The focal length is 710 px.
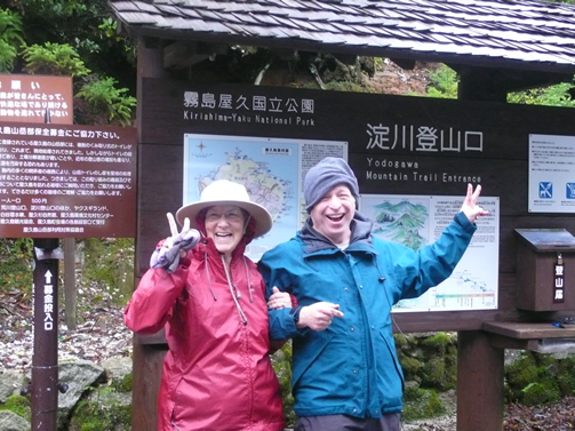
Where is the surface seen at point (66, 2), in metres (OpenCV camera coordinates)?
(-2.96, -2.85, 9.63)

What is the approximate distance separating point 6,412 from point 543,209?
14.0 feet

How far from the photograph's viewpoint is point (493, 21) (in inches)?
200

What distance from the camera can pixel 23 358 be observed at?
715 cm

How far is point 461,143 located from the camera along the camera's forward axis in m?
4.76

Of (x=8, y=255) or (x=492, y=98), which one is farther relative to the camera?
(x=8, y=255)

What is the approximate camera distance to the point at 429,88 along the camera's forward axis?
13.8 m

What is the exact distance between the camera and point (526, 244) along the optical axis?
4.74 metres

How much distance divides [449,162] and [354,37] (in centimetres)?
122

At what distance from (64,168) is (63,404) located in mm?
2587

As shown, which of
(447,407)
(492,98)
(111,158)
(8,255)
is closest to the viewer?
(111,158)

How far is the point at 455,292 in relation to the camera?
15.4ft

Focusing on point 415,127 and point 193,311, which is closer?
point 193,311

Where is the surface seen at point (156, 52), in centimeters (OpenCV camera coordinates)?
(-76, -95, 415)

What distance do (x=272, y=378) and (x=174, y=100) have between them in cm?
180

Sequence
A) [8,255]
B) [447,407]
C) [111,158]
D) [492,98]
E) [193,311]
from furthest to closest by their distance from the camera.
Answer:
[8,255] > [447,407] > [492,98] > [111,158] > [193,311]

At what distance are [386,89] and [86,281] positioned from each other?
6750mm

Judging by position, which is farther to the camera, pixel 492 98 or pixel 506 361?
pixel 506 361

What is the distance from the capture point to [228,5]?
414cm

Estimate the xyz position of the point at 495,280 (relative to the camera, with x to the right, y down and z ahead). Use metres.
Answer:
(1.41, 0.44, 4.79)

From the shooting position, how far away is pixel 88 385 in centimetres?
590

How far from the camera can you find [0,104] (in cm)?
458

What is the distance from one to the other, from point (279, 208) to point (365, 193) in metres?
0.60
